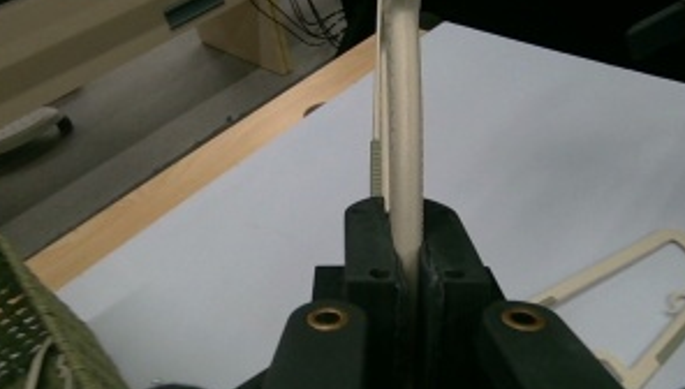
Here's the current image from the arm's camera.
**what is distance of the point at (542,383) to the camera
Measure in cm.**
5.7 cm.

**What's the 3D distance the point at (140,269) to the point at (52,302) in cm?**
13.6 cm.

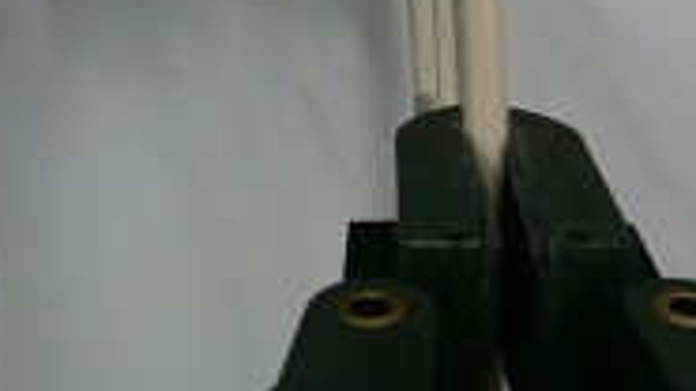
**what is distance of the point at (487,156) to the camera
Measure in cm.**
9.3 cm.

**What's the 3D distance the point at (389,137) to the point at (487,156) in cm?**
19.1 cm.

